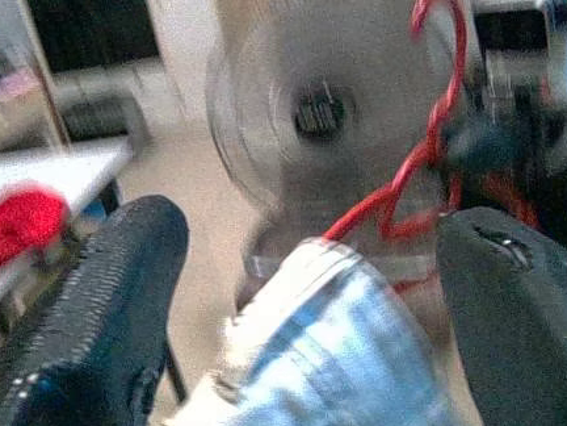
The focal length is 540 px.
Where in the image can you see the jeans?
(337, 402)

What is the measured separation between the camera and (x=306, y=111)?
1019 mm

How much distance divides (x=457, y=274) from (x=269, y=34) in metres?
0.965

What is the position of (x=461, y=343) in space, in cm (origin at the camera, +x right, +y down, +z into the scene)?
(3.1, 2.3, 9.6)

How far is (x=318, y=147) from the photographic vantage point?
3.427 feet

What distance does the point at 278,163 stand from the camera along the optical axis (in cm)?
111.3

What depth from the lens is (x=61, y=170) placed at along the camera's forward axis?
99.1cm

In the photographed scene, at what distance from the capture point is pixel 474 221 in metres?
0.091

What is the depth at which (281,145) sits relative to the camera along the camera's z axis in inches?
41.69

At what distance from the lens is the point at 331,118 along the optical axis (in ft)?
3.308

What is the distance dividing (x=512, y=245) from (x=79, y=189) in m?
0.898

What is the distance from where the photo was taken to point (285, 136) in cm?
103.8

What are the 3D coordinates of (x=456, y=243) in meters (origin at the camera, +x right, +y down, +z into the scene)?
(0.030, 0.005, 0.093)
